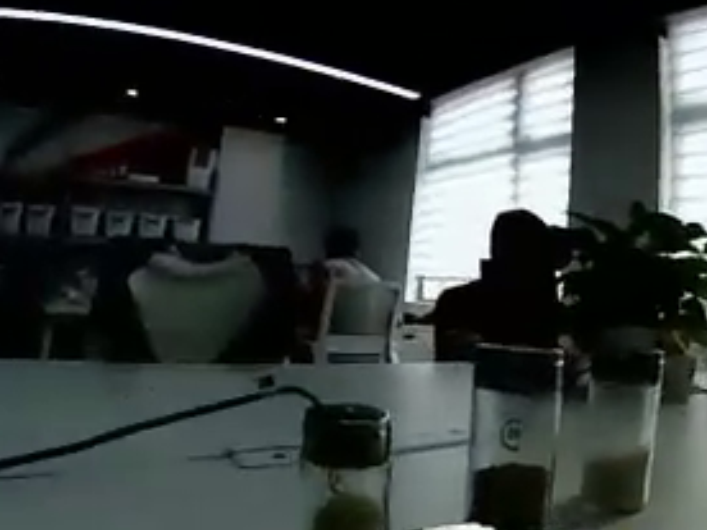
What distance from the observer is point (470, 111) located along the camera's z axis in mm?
4072

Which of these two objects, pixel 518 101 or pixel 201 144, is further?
pixel 201 144

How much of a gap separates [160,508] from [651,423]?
1.147 ft

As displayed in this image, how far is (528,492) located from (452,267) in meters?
3.777

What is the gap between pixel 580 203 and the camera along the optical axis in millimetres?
2928

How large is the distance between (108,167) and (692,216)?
470.5 centimetres

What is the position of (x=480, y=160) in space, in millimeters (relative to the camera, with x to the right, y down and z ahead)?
(917, -791, 3884)

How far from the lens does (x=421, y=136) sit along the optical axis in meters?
4.537

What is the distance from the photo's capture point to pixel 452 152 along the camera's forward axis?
420.4cm

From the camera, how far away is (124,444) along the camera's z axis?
0.452m

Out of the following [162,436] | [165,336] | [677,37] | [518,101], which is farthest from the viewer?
[518,101]

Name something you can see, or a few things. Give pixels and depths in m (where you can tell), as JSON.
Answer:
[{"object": "black cable", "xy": [26, 459]}, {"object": "held bottle", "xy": [516, 439], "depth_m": 0.285}]

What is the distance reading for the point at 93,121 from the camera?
466.2cm

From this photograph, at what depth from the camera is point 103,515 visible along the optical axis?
294 mm

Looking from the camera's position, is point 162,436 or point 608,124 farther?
point 608,124

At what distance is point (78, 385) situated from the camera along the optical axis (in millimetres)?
701

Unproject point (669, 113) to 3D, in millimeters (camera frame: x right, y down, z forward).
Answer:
(1652, -871, 2474)

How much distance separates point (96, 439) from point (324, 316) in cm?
225.8
